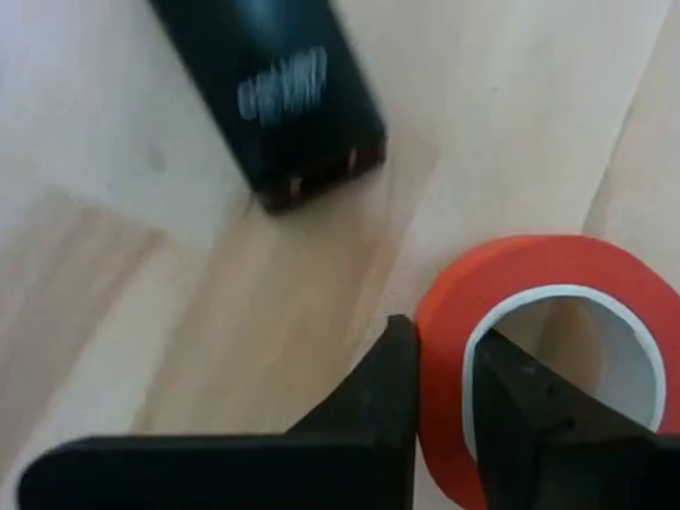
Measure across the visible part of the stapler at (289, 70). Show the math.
True size ~ 3.3 cm
Opposite edges: (210, 110), (348, 41)
Apparent size = sqrt((348 - 210)**2 + (110 - 41)**2) = 154 px
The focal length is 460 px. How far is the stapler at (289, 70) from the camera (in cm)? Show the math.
Depth = focal length * true size / apparent size = 460 * 3.3 / 154 = 9.9 cm
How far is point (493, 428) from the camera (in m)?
0.08
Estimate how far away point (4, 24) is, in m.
0.12
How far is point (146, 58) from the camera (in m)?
0.12
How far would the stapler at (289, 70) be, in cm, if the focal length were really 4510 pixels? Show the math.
Depth = focal length * true size / apparent size = 4510 * 3.3 / 154 = 96.6 cm
